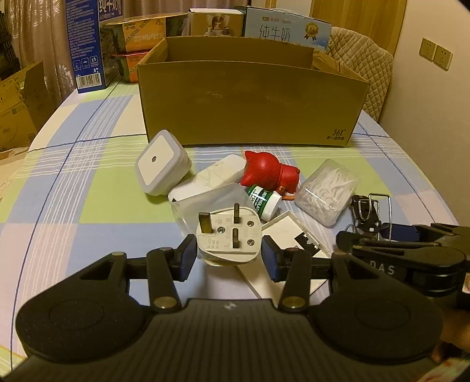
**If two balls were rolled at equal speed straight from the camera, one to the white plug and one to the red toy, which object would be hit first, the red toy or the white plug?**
The white plug

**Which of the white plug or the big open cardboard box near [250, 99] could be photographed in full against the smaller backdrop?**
The white plug

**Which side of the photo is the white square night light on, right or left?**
Left

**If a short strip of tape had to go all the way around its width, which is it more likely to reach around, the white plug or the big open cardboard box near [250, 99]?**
The white plug

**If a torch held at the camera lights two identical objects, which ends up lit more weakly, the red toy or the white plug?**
The red toy

